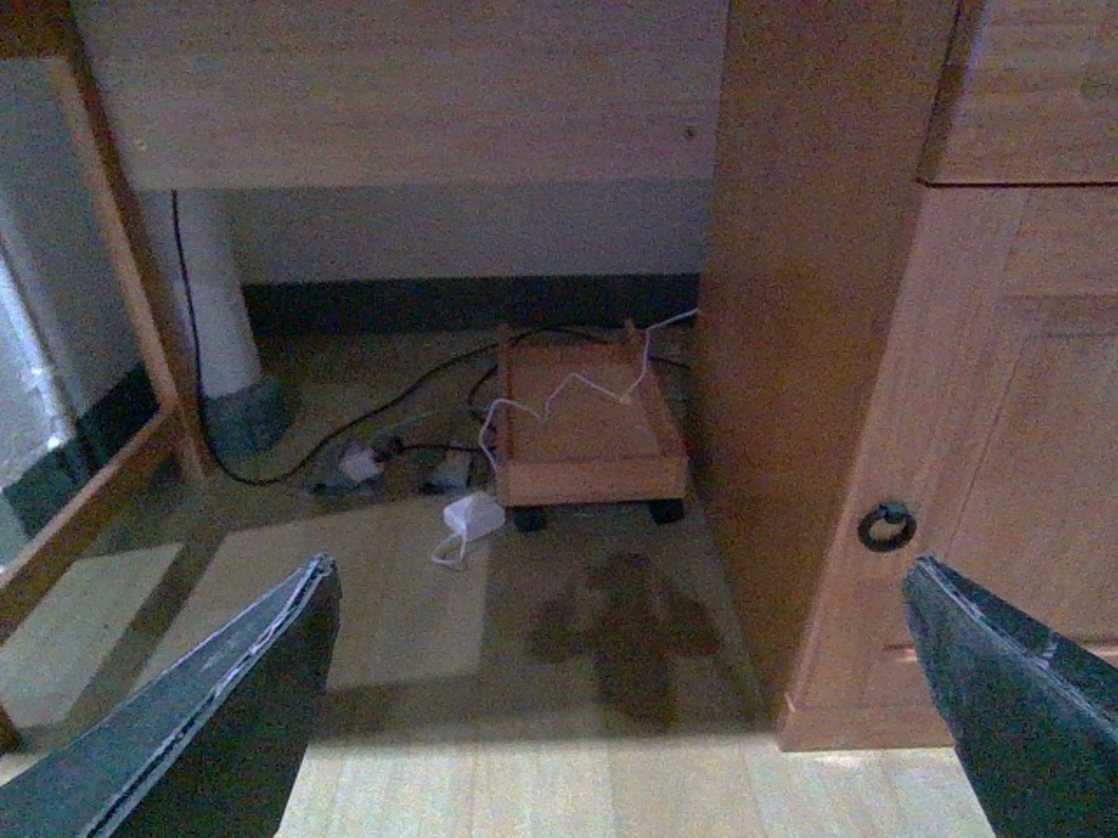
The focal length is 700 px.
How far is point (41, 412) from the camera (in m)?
0.851
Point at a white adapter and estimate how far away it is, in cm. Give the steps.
Pixel: (476, 515)
Edges: (432, 559), (491, 497)
Size in the image = sqrt((491 - 432)^2 + (559 - 497)^2) = 86 px
Real size ≈ 11.6 cm
Distance from the camera = focal length * real size / size in the image = 700 * 11.6 / 86 = 94.4 cm
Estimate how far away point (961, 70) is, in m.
0.366
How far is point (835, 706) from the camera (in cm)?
60.9
